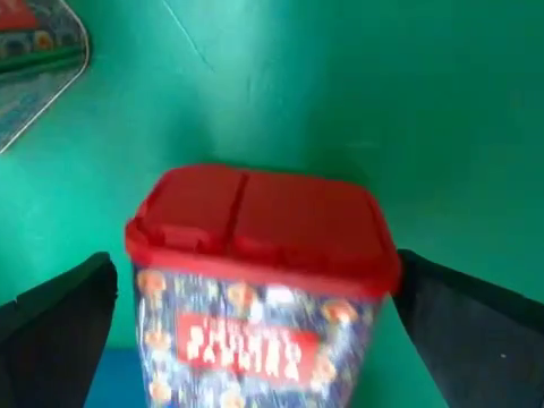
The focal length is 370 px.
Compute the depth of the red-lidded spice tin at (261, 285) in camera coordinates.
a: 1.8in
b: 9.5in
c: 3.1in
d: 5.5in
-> c
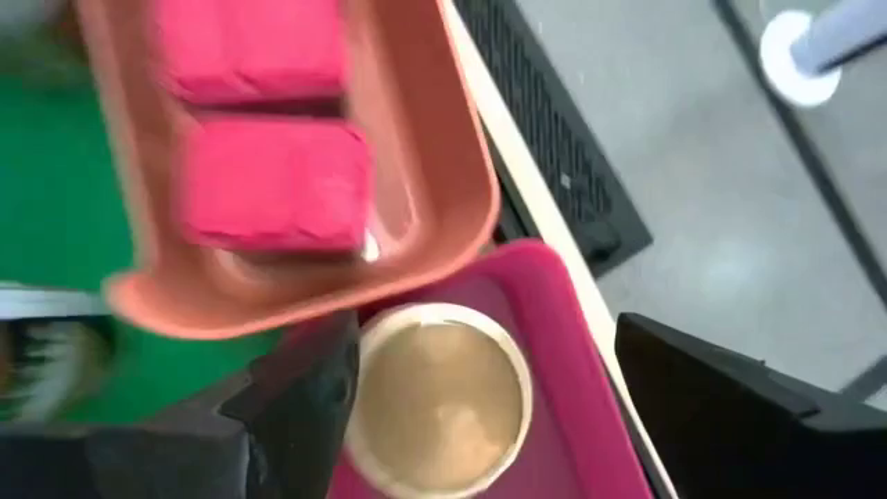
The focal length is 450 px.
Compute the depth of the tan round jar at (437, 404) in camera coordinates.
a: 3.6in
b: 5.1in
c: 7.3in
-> b
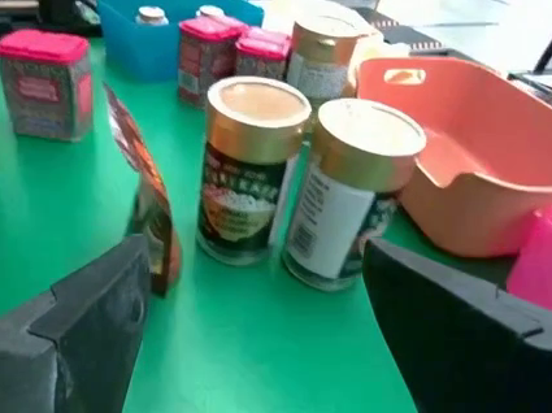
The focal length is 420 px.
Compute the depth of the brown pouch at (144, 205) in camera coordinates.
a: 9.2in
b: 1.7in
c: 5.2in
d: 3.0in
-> a
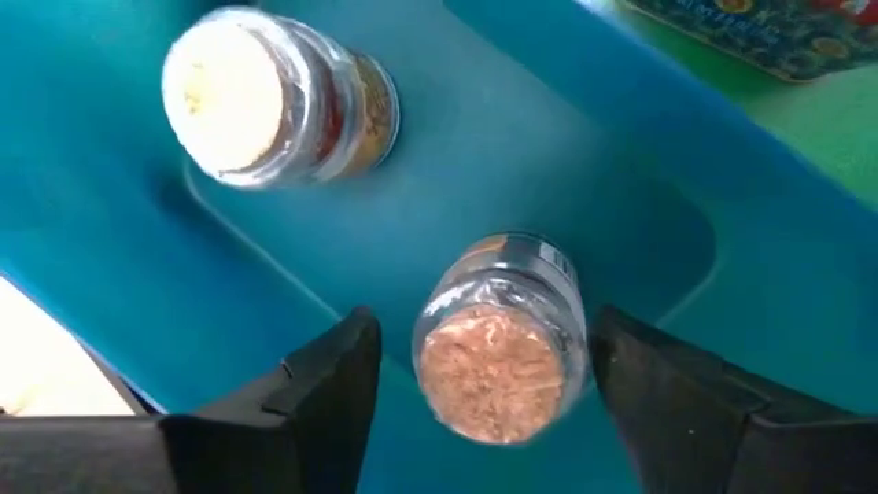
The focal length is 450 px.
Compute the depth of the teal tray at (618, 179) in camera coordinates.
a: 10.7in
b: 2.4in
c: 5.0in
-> c
